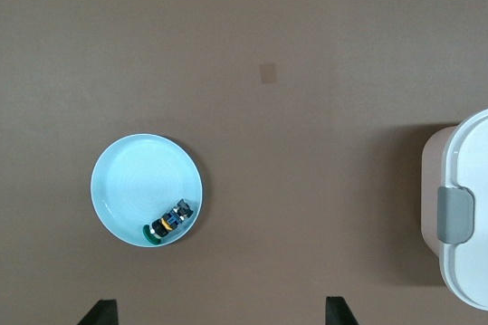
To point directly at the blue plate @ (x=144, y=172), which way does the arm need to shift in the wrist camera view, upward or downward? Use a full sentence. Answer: In this camera frame, the fingers aim at the blue plate once they move up.
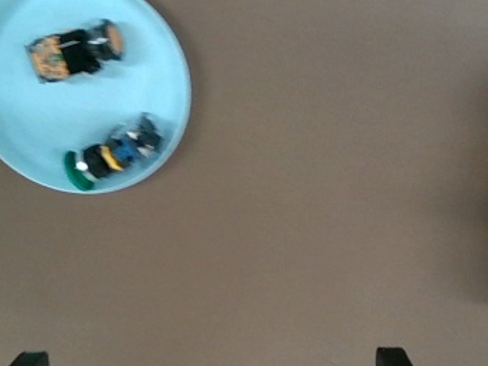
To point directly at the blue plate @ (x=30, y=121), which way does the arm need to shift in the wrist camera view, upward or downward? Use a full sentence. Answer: In this camera frame, the fingers aim at the blue plate once they move up.
